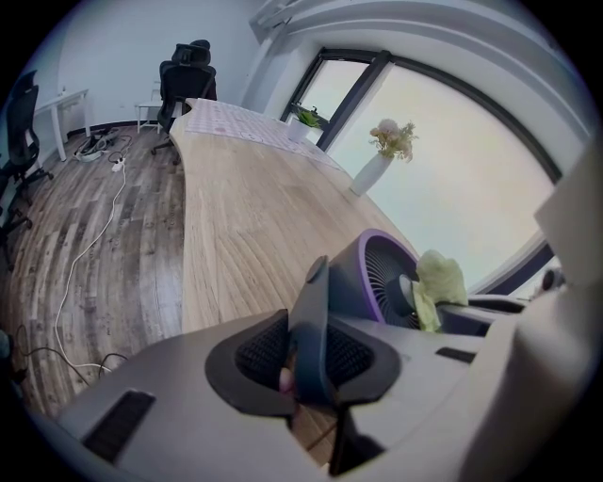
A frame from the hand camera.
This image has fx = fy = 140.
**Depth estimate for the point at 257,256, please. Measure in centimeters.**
16.0 centimeters

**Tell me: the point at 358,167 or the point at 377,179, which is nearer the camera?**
the point at 377,179

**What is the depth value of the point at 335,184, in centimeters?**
47.5 centimeters

